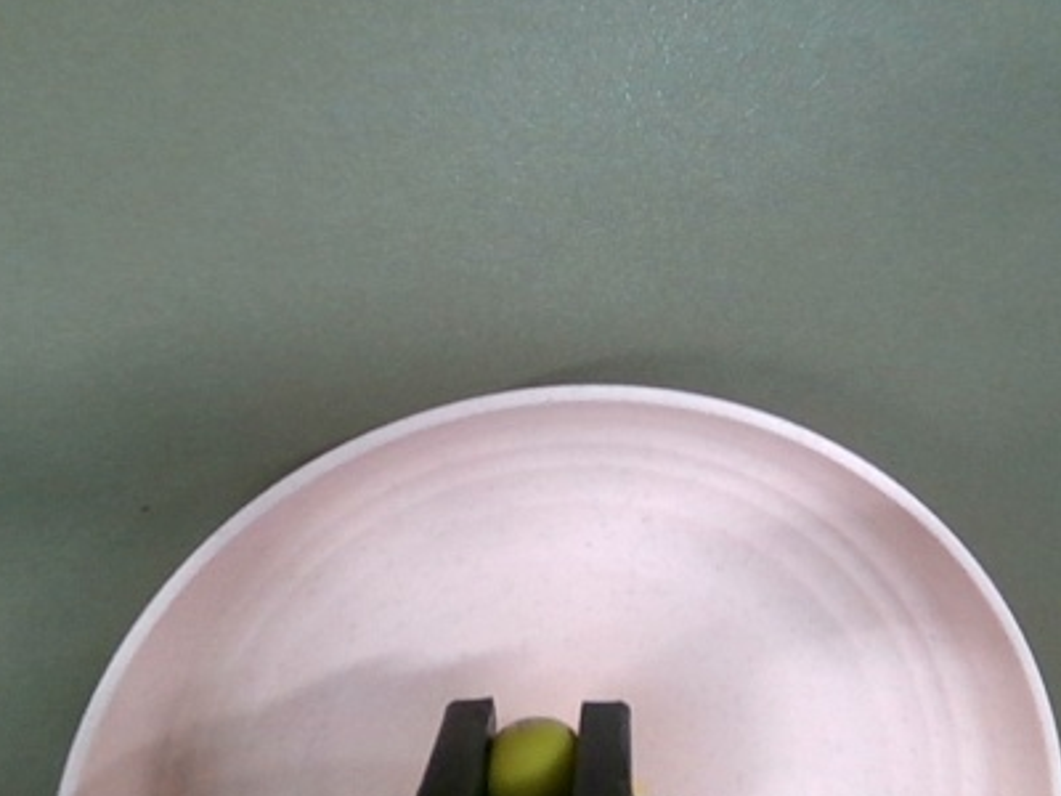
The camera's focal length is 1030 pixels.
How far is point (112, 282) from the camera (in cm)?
19.3
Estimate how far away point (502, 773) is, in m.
0.144
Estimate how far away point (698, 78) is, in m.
0.202
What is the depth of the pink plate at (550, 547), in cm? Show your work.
True size ≈ 17.2 cm
Edge pixels: (126, 641), (1038, 677)
Apparent size = √((1038 - 126)² + (677 - 641)²) = 913 px
Depth = focal length · true size / apparent size = 1030 · 17.2 / 913 = 19.4 cm
